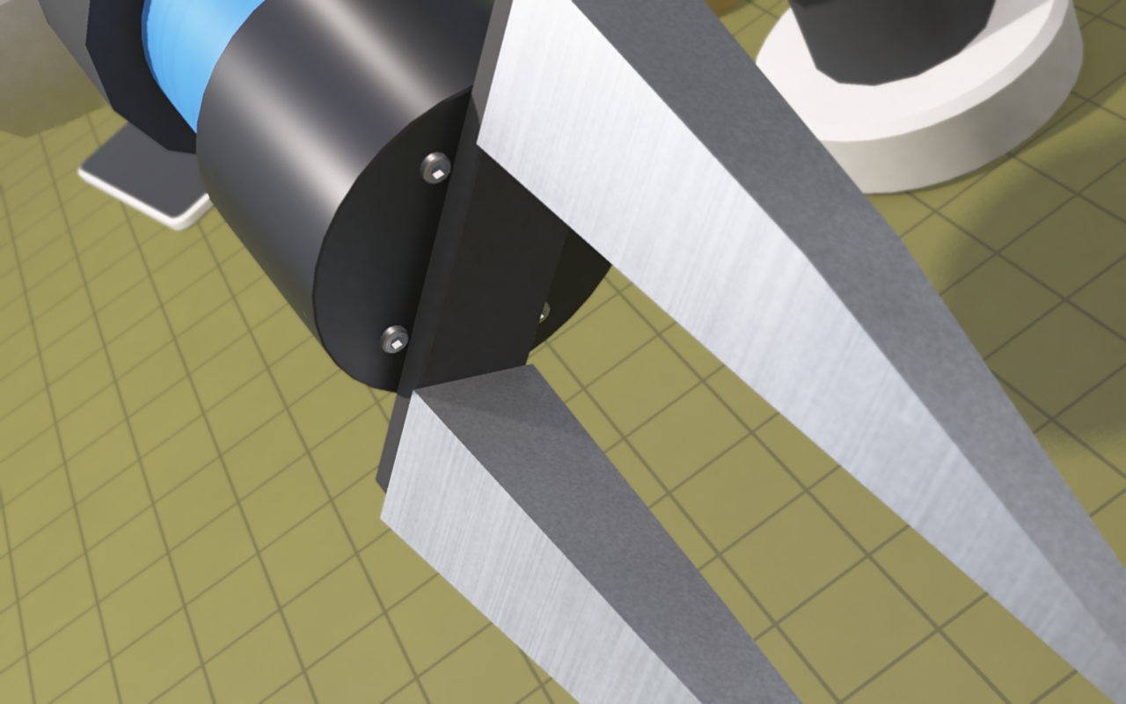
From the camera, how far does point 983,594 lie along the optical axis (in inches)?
16.30

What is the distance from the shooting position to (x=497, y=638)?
485 mm

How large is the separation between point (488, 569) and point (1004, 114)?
0.353 meters

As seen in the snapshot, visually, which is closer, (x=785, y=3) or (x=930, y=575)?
(x=930, y=575)

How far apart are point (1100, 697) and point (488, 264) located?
0.237 m

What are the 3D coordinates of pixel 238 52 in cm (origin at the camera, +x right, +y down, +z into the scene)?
(-5.4, -5.0, 23.8)

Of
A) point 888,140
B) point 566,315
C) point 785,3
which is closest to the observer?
point 566,315

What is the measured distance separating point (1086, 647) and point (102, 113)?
0.892 meters

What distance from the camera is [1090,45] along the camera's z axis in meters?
0.554

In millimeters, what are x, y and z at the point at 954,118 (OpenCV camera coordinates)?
(142, -85, 514)

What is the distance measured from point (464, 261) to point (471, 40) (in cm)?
3.5

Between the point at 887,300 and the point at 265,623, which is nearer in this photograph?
the point at 887,300

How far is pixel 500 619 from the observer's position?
0.780ft

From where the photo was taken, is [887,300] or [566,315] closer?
[887,300]

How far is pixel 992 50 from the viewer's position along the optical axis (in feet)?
1.712

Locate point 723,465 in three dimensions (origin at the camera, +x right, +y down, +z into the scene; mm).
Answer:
(56, 39, 493)

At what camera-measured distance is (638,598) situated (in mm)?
217

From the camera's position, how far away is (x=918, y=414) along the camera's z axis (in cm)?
16.4

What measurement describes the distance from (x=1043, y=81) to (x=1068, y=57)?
0.060 ft

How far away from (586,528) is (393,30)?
0.085 meters

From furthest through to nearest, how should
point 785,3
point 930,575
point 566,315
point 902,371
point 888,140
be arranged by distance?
point 785,3
point 888,140
point 930,575
point 566,315
point 902,371

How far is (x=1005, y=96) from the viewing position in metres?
0.514

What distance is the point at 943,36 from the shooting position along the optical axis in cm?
52.3
